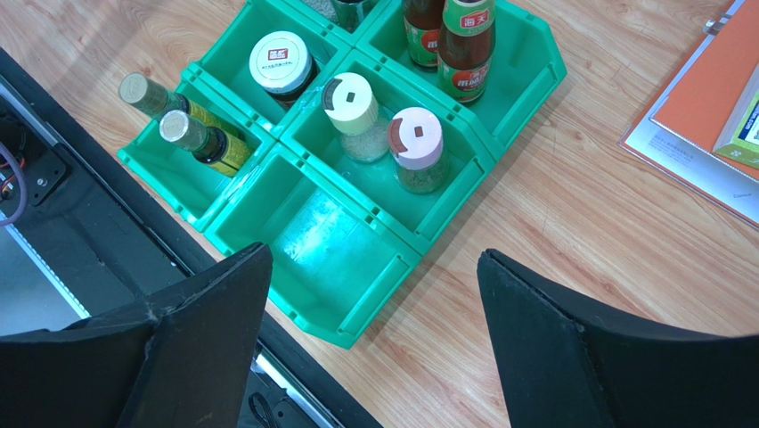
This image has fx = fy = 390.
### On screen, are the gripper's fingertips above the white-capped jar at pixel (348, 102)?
No.

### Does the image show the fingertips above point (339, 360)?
Yes.

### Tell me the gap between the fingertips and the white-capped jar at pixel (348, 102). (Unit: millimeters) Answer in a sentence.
The white-capped jar at pixel (348, 102) is located 226 millimetres from the end effector's fingertips.

